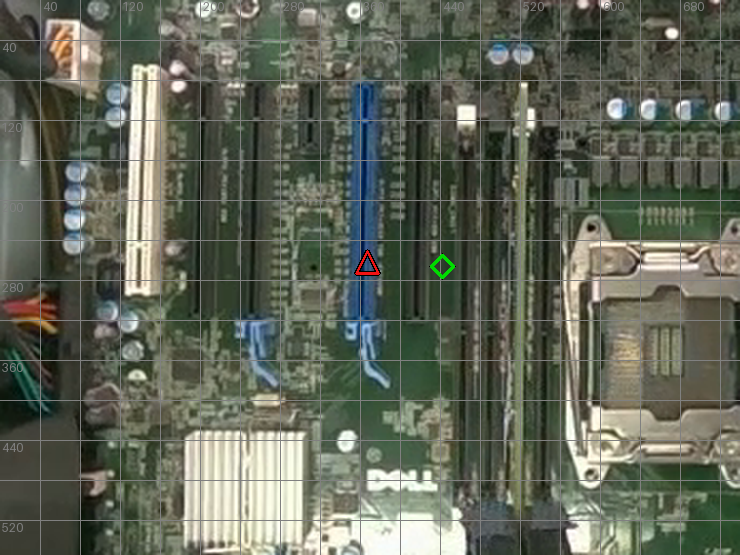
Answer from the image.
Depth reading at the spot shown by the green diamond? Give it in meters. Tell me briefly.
I'd estimate 0.324 meters.
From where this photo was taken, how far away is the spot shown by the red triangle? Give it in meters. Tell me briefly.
About 0.321 meters from the camera.
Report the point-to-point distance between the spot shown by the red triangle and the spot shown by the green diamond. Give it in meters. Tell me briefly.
It's about 0.029 meters.
